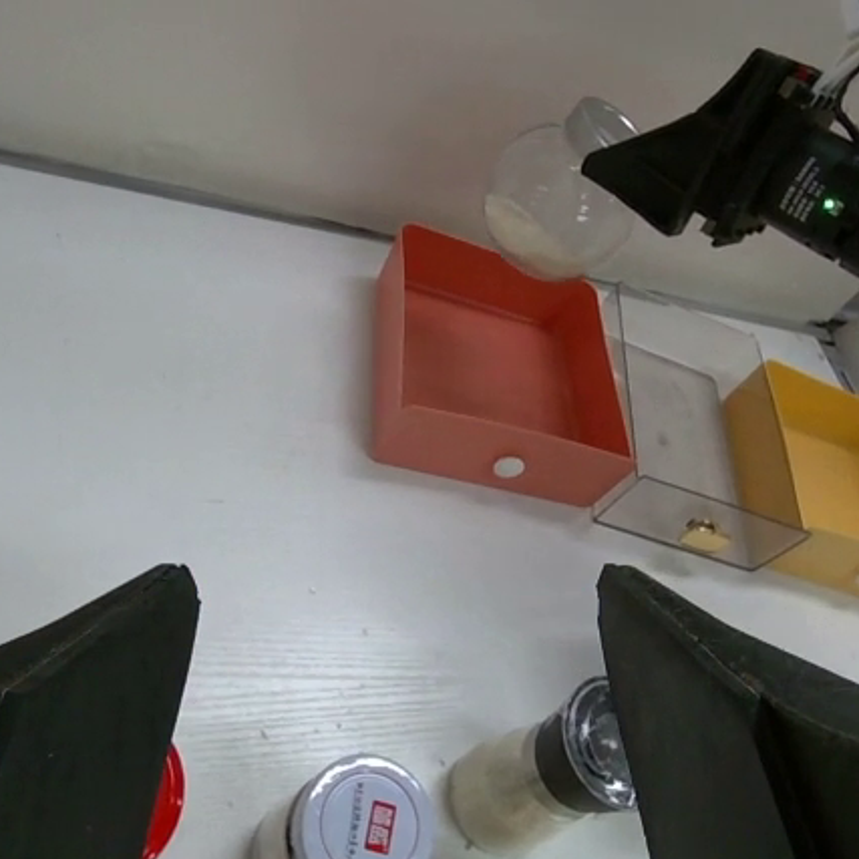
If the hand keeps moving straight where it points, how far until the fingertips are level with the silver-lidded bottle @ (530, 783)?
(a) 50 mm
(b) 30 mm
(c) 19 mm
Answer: (a)
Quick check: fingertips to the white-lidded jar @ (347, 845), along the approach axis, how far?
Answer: 10 mm
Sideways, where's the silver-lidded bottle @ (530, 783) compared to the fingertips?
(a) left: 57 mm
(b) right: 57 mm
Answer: (b)
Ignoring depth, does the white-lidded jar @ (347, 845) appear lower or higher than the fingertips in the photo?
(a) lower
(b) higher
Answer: (a)
